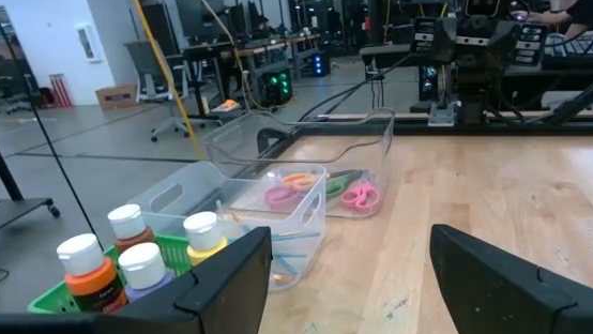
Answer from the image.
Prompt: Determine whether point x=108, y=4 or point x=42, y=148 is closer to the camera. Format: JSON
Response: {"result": "point x=42, y=148"}

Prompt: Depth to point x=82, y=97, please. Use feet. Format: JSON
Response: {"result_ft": 20.0}

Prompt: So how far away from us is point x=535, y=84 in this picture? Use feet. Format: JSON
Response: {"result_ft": 2.8}

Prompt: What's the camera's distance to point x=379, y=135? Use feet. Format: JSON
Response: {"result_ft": 2.4}

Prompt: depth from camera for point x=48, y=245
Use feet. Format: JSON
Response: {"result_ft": 7.4}

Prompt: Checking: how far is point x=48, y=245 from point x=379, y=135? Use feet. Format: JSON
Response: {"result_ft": 7.8}

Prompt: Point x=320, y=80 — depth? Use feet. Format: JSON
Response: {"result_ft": 18.4}

